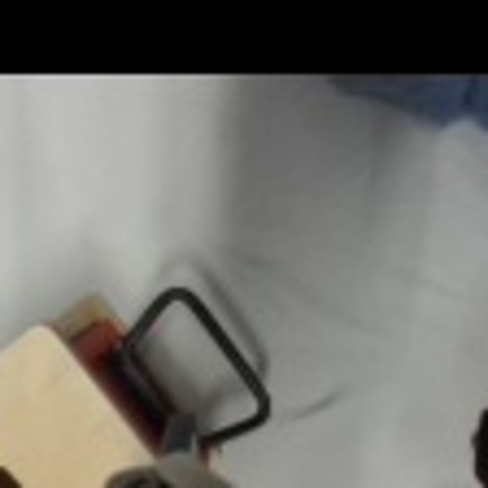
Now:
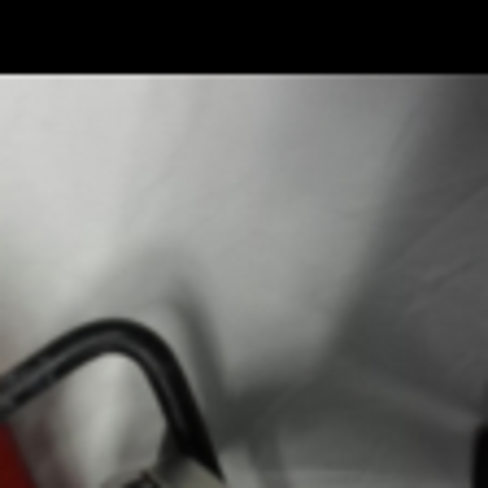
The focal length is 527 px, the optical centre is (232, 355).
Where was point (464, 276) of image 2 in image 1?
[361, 207]
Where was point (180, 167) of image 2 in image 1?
[248, 194]
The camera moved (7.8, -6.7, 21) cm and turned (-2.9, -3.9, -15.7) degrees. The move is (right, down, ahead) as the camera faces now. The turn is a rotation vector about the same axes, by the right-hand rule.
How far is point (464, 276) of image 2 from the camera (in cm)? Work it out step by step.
Match in image 1: (361, 207)
Lens distortion: small
Corrected for the turn = (361, 207) rotated by (2.9, 3.9, 15.7) degrees = (442, 222)
Disparity in y = 222 - 276 = -54 px
Pixels from centre = 222 - 355 = -133 px
Depth = (focal length · move down - pixels from centre · move ahead) / disparity = (527 · (-6.7) - (-133) · 21) / (-54) = (-3530.9 - (-2793)) / (-54) = -737.9 / (-54) = 13.7 cm
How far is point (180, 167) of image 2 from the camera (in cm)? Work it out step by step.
Match in image 1: (248, 194)
Lens distortion: small
Corrected for the turn = (248, 194) rotated by (2.9, 3.9, 15.7) degrees = (332, 179)
Disparity in x = 332 - 180 = 152 px
Pixels from centre = 332 - 232 = 100 px
Depth = (focal length · move right - pixels from centre · move ahead) / disparity = (527 · 7.8 - 100 · 21) / 152 = (4110.6 - 2100) / 152 = 2010.6 / 152 = 13.2 cm
